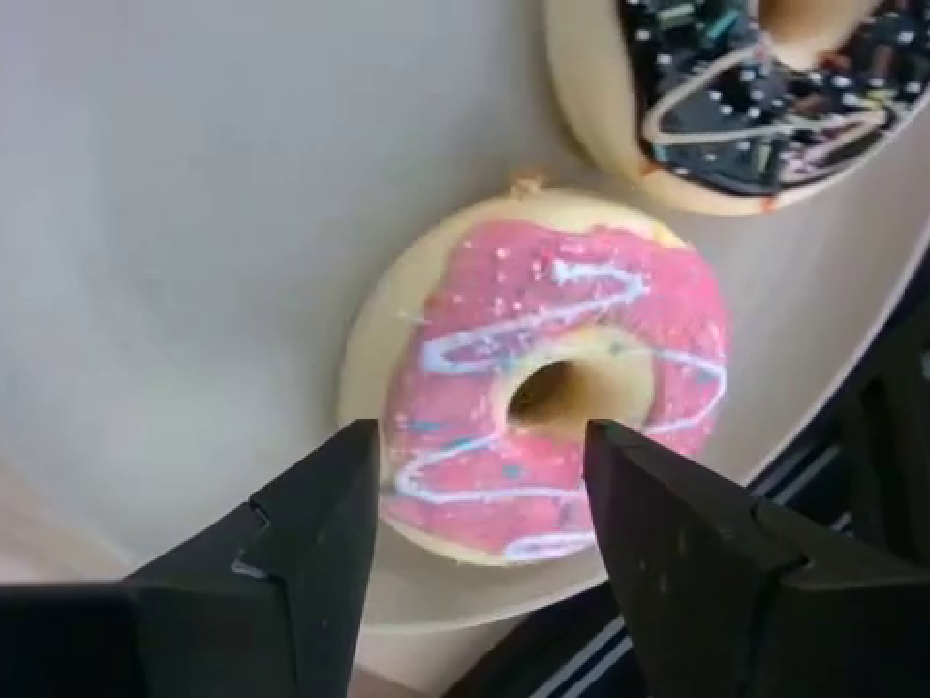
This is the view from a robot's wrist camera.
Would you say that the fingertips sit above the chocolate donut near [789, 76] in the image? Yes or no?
No
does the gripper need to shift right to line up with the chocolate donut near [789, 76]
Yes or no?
Yes
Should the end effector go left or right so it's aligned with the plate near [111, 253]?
left
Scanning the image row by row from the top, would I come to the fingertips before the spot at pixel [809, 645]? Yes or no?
Yes
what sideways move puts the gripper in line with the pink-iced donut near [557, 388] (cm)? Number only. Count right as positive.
1.5
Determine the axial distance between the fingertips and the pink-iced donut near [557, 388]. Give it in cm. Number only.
3.0
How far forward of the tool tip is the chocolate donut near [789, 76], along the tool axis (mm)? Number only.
23
